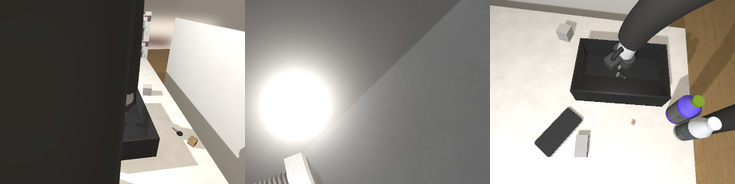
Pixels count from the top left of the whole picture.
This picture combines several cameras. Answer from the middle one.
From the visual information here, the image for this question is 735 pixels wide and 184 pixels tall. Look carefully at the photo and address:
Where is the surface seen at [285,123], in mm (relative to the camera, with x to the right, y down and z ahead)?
(-36, 14, 115)

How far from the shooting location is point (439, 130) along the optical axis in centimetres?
13.2

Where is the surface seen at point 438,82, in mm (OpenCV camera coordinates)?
(33, -4, 133)

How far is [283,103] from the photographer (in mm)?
115

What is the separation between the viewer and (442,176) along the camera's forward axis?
0.435 feet

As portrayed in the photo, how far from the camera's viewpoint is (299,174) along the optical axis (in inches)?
3.85

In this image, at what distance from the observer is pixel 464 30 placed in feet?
0.447

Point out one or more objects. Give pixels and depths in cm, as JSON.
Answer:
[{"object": "bin", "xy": [340, 86], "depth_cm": 12.1}]

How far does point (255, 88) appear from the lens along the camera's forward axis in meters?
0.112

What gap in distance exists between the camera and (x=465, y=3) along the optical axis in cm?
13.6

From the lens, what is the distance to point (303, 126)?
11.6 centimetres
